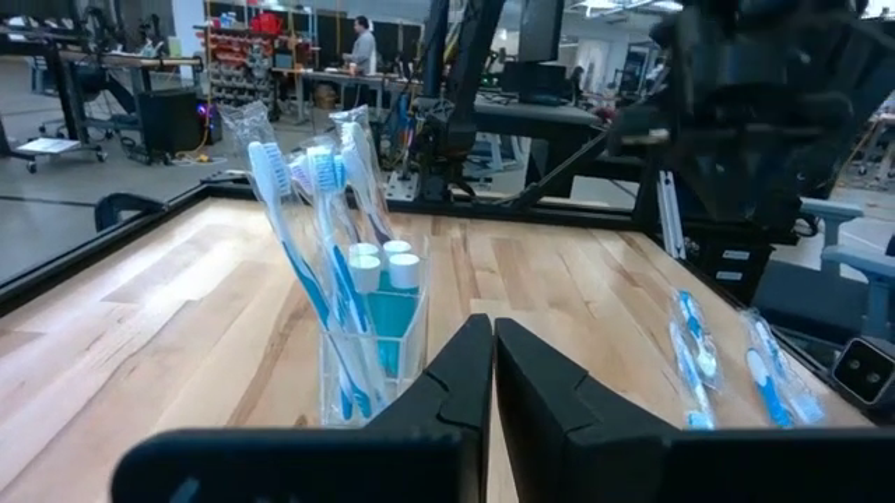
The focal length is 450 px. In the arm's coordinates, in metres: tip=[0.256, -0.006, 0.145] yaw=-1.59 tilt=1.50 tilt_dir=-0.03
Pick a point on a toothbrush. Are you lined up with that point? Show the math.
Toothbrush: pixel (271, 182)
Going straight down, the gripper lands: below the image
Offset right in the image ≈ -0.104 m
Offset up in the image ≈ 0.137 m
Image right, in the arm's axes = (cos(yaw), sin(yaw)) = (cos(-1.59), sin(-1.59)) = (-0.019, -1.000)
Image up, in the arm's axes = (-sin(yaw), cos(yaw)) = (1.000, -0.019)
Move = offset right × image right + offset up × image up = -0.104 × (-0.019, -1.000) + 0.137 × (1.000, -0.019) = (0.139, 0.101) m
Goal = tip + move = (0.256, -0.006) + (0.139, 0.101) = (0.395, 0.095) m
Distance to move = √(0.139² + 0.101²) = 0.172 m
Lined up (within 0.02 m)? 0.172 ≥ 0.02, so no
